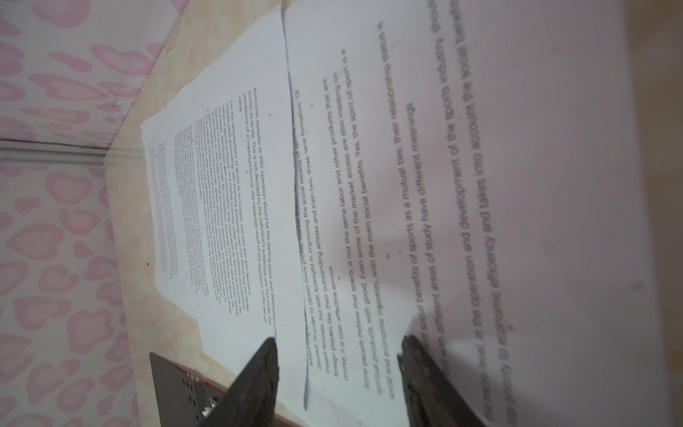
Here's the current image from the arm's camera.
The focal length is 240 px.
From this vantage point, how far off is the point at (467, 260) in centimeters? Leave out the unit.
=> 8.2
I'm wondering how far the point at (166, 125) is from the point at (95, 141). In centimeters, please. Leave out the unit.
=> 45.1
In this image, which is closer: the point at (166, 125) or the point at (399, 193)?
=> point at (399, 193)
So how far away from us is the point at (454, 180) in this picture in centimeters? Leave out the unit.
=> 8.2
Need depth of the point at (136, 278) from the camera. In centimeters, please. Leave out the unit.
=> 42.0
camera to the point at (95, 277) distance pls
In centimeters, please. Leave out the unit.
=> 56.4
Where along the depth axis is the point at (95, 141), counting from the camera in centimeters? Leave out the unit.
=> 52.6
